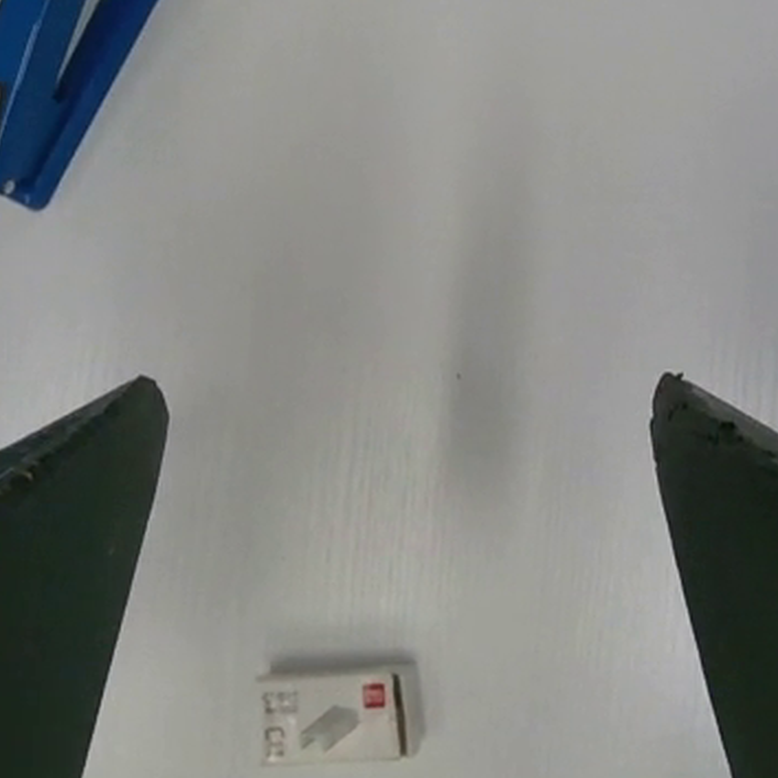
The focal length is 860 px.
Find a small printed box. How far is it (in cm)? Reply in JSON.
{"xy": [324, 715], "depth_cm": 33.0}
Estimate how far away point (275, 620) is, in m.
0.338
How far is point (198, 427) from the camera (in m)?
0.353
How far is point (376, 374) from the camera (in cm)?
34.5
